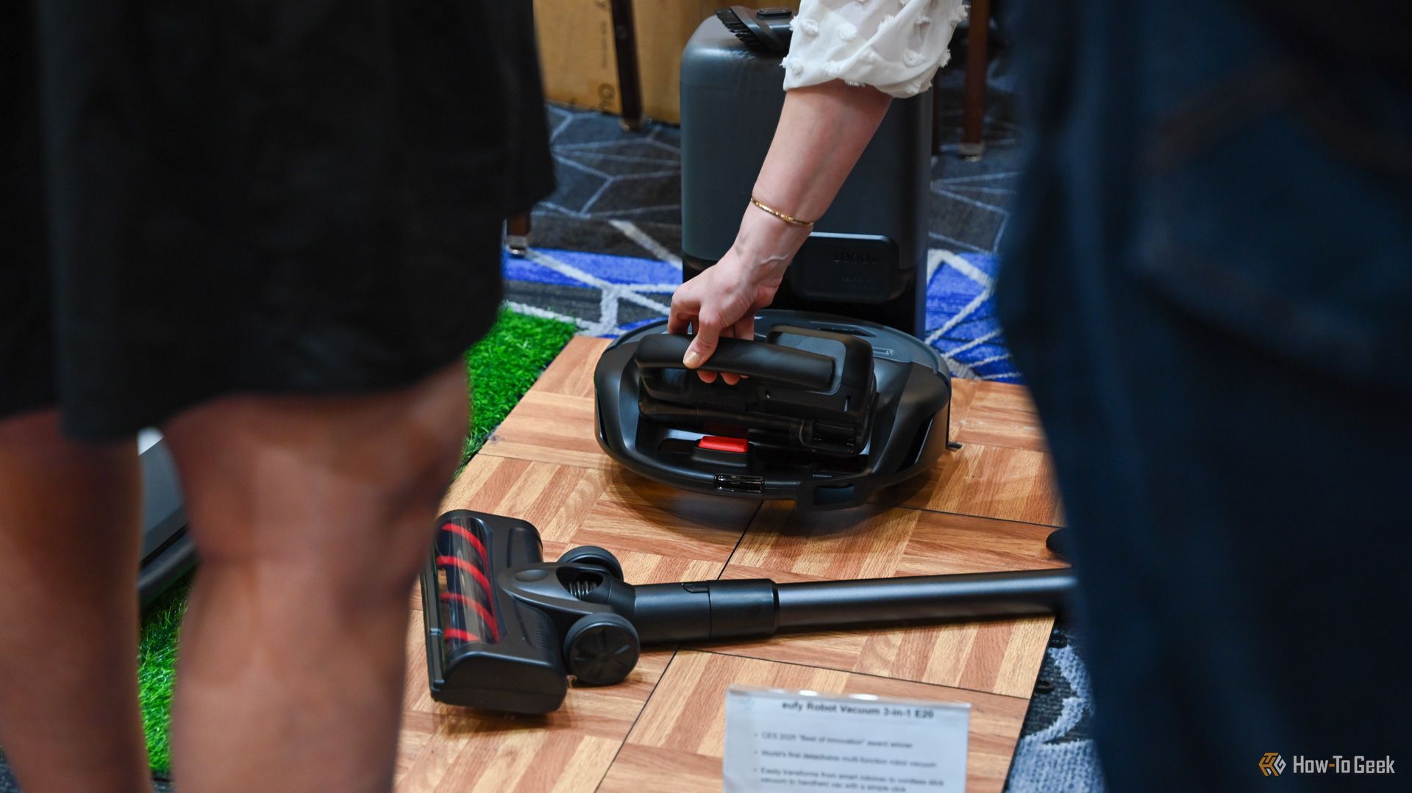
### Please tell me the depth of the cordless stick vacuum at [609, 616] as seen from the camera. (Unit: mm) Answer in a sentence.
In this image, the depth of the cordless stick vacuum at [609, 616] is roughly 1742 millimetres.

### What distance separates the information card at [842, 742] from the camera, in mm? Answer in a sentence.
Along the camera's viewing axis, the information card at [842, 742] is 1560 millimetres out.

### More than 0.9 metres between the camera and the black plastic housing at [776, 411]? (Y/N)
Y.

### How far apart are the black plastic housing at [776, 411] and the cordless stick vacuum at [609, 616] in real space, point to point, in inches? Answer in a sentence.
The distance separating the black plastic housing at [776, 411] and the cordless stick vacuum at [609, 616] is roughly 12 inches.

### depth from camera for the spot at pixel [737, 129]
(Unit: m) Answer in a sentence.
Looking through the camera, the spot at pixel [737, 129] is about 2.16 metres away.

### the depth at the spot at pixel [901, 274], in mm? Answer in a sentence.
In camera coordinates, the spot at pixel [901, 274] has a depth of 2200 millimetres.

